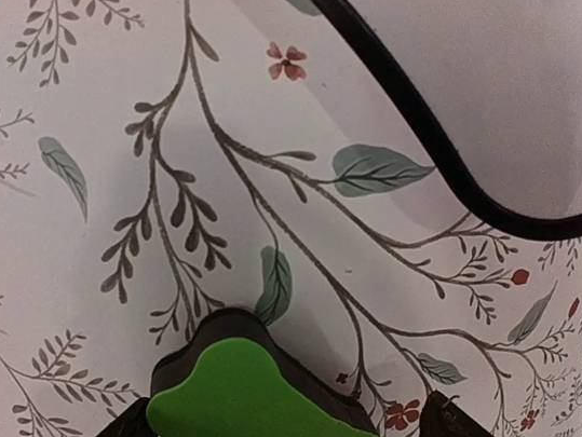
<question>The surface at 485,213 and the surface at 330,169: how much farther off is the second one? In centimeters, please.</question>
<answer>2.3 centimeters</answer>
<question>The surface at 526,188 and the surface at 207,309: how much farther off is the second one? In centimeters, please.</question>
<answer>3.0 centimeters</answer>
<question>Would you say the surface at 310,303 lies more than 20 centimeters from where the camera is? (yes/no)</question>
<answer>no</answer>
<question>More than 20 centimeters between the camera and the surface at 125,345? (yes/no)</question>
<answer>no</answer>
